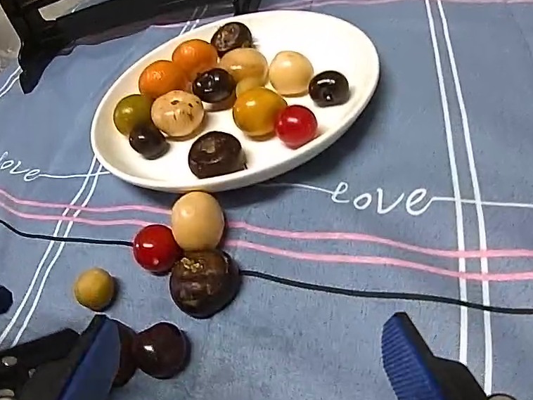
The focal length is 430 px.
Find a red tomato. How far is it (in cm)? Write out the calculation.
Location: (155, 245)
Edge pixels: (142, 267), (170, 230)
Size in the image = sqrt((170 - 142)^2 + (267 - 230)^2) = 46 px
Real size ≈ 3.1 cm
Depth = focal length * real size / size in the image = 430 * 3.1 / 46 = 29.0 cm
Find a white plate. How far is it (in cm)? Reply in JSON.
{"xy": [330, 42], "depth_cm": 38.0}
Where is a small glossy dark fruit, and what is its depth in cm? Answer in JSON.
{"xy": [162, 350], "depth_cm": 22.5}
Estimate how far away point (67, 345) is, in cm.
19.6
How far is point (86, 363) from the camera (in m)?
0.09
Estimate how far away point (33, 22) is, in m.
0.56
